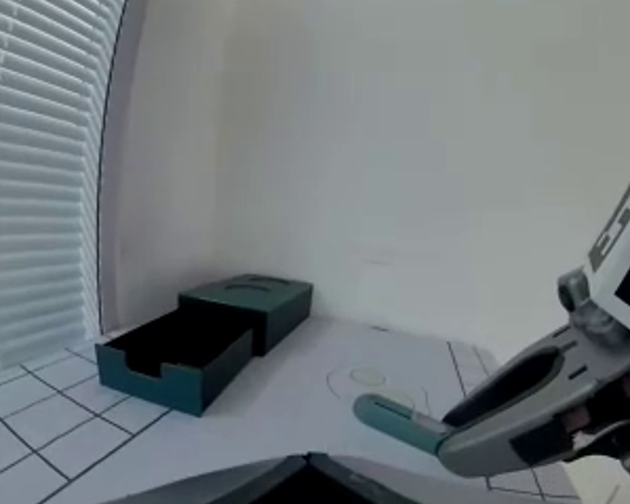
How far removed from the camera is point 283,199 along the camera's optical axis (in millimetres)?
633

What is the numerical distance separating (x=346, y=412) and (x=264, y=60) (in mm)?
675

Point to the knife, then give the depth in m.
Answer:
[395,418], 0.180 m

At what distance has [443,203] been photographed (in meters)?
0.565

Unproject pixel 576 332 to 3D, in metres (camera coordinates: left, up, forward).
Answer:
(-0.157, -0.042, 0.157)

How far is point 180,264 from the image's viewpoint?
0.573 meters

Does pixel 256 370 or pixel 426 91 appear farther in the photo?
pixel 426 91

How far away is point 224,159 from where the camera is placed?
65.9 cm

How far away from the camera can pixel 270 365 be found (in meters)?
0.385

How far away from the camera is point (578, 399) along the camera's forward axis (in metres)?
0.111

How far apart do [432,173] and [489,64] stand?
248 millimetres

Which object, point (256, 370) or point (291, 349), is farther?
point (291, 349)

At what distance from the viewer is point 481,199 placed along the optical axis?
54.9 centimetres

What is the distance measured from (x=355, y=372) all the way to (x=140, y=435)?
270 mm

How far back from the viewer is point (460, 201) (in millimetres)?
558

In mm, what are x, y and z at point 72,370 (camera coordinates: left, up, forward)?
(279, -127, 290)

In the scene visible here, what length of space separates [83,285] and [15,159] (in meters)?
0.201

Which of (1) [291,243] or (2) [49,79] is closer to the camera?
(2) [49,79]
